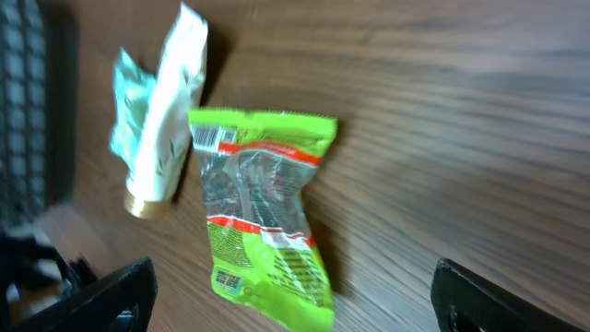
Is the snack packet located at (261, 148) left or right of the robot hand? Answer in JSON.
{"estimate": "left"}
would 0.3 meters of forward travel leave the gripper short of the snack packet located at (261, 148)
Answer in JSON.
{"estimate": false}
